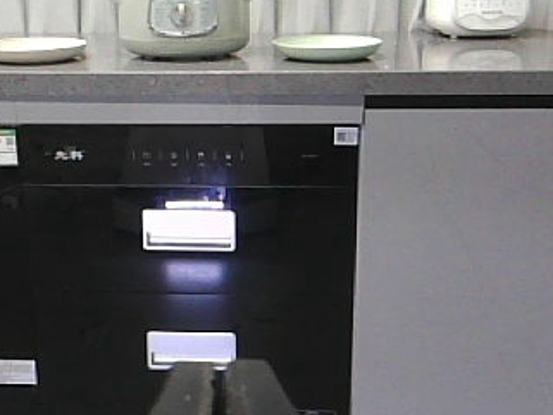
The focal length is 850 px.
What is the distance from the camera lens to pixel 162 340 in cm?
156.3

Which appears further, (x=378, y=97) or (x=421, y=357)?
(x=421, y=357)

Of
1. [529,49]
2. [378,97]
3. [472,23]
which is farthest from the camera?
[472,23]

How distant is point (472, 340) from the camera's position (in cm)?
155.0

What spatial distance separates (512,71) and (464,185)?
7.90 inches

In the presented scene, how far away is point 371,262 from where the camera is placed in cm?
150.8

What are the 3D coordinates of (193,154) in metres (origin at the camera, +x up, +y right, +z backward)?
(0.091, -0.141, -1.456)

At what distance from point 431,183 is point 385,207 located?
0.087 m

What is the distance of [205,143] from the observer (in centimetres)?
144.9

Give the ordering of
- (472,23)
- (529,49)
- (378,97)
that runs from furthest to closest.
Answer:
(472,23), (529,49), (378,97)

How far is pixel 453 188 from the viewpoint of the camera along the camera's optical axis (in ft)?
4.799

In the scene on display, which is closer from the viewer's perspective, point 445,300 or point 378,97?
point 378,97

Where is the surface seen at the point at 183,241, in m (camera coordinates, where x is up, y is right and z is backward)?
(-0.062, -0.164, -1.505)

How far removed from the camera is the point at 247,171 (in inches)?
57.66

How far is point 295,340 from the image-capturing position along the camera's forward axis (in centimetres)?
155.9

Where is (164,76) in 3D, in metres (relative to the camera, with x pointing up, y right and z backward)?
(0.216, -0.185, -1.405)

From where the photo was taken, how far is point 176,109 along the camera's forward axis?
4.694 ft

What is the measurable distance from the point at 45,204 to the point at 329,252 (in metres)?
0.507

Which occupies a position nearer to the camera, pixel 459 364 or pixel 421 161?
pixel 421 161

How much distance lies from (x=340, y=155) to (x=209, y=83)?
0.827 feet

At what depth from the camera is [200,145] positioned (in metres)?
1.451

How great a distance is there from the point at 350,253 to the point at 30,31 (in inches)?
40.47

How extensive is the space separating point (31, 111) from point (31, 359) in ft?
1.557
